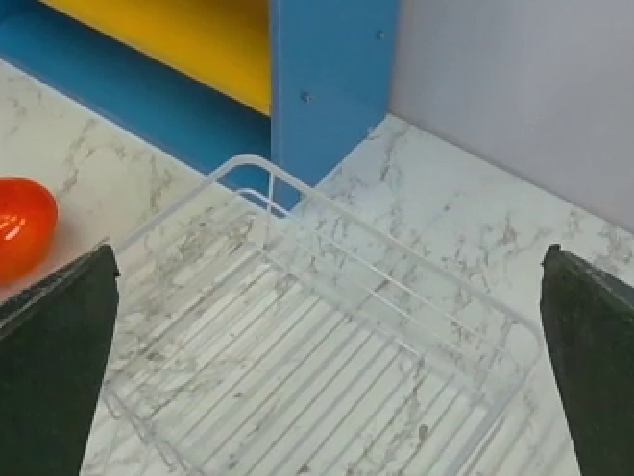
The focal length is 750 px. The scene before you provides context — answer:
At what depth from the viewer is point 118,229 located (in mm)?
758

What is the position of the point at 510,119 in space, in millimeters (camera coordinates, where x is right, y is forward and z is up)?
(205, 783, 126)

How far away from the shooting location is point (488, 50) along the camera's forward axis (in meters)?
0.745

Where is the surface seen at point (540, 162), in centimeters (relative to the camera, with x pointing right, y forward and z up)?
(23.9, 79.2, 8.1)

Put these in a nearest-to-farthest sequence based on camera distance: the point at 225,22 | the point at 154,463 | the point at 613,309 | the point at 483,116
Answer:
1. the point at 613,309
2. the point at 154,463
3. the point at 225,22
4. the point at 483,116

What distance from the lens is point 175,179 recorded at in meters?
0.806

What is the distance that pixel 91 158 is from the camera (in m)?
0.823

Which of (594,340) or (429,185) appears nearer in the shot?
(594,340)

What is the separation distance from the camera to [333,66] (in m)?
0.707

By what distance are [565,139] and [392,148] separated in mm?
191

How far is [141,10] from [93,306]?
2.253 feet

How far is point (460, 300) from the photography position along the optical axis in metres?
0.711

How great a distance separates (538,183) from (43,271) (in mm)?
517

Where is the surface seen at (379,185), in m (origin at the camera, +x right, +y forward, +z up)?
(0.067, 0.807, 0.058)

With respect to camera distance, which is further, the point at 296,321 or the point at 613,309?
the point at 296,321

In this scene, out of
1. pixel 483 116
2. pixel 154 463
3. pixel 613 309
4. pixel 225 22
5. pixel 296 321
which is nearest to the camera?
pixel 613 309

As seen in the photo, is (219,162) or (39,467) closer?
(39,467)

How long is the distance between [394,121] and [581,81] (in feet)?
0.776

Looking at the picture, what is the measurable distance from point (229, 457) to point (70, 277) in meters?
0.506

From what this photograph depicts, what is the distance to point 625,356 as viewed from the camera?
0.108 metres

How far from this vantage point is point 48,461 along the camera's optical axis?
120 millimetres

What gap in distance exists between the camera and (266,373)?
659mm

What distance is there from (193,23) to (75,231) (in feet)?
0.782
